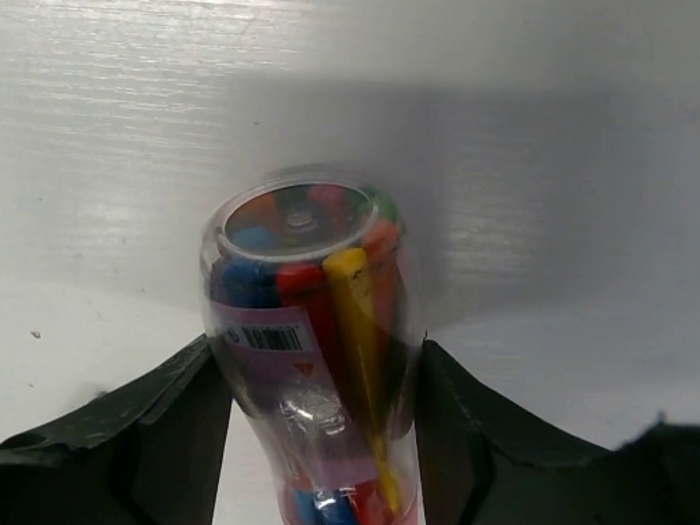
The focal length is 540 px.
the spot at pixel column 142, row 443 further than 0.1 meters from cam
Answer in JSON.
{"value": false}

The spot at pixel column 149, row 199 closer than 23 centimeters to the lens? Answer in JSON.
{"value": true}

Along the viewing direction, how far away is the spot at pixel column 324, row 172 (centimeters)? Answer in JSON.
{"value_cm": 13.4}

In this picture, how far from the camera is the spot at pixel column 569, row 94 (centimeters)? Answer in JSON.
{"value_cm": 12.3}

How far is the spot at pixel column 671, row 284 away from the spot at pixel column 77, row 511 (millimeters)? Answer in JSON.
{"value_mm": 149}

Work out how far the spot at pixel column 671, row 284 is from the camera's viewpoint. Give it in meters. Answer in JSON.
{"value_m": 0.147}

